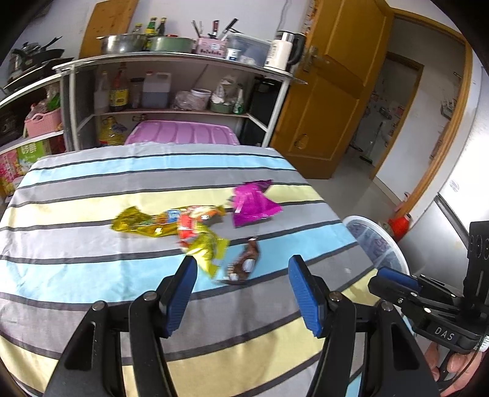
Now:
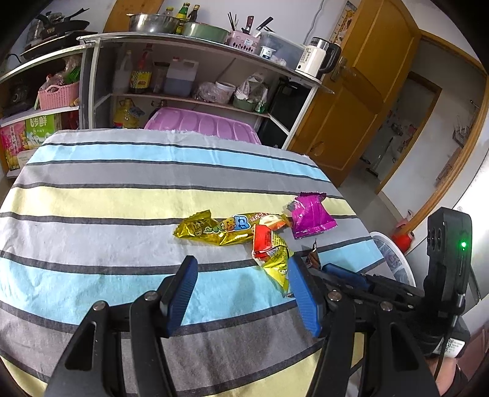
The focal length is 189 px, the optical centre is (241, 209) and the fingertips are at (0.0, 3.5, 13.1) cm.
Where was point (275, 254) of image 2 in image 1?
[196, 241]
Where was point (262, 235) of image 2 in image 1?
[184, 225]
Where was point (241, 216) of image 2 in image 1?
[175, 210]
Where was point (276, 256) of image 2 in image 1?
[197, 243]
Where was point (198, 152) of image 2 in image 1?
[153, 160]
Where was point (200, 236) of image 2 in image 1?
[134, 230]
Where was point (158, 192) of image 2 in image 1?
[112, 198]
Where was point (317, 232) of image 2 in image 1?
[259, 219]
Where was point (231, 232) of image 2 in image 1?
[164, 225]
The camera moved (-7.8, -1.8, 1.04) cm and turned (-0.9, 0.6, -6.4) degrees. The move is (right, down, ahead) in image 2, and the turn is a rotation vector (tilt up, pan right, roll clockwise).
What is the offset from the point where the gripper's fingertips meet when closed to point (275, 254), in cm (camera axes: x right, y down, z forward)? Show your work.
Match in image 1: (196, 241)
Lens distortion: small
Without the rotation = (196, 241) rotated by (0.9, -0.6, 6.4) degrees = (191, 233)
Parallax in x = 191 - 275 = -84 px
Pixels from centre = 191 - 241 = -50 px
Depth = (focal length · move right - pixels from centre · move ahead) / parallax = (189 · (-7.8) - (-50) · 1.04) / (-84) = (-1474.2 - (-52)) / (-84) = -1422.2 / (-84) = 16.9 cm
Right of the camera = (x - centre x) · depth / focal length = (275 - 241) · 16.9 / 189 = 3.0 cm
Down from the camera = (y - centre y) · depth / focal length = (254 - 209) · 16.9 / 189 = 4.0 cm
From the fingertips = (right, down, depth) - fingertips = (3.0, 4.0, 16.9) - (0.0, 3.5, 13.1) = (3.0, 0.5, 3.8) cm
Between the fingers? no
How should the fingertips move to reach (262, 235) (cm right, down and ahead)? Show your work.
Match in image 1: (184, 225)
Lens distortion: small
Without the rotation = (184, 225) rotated by (0.9, -0.6, 6.4) degrees = (181, 215)
Parallax in x = 181 - 262 = -81 px
Pixels from centre = 181 - 241 = -60 px
Depth = (focal length · move right - pixels from centre · move ahead) / parallax = (189 · (-7.8) - (-60) · 1.04) / (-81) = (-1474.2 - (-62.4)) / (-81) = -1411.8 / (-81) = 17.4 cm
Right of the camera = (x - centre x) · depth / focal length = (262 - 241) · 17.4 / 189 = 1.9 cm
Down from the camera = (y - centre y) · depth / focal length = (235 - 209) · 17.4 / 189 = 2.4 cm
From the fingertips = (right, down, depth) - fingertips = (1.9, 2.4, 17.4) - (0.0, 3.5, 13.1) = (1.9, -1.1, 4.3) cm
Between the fingers? no
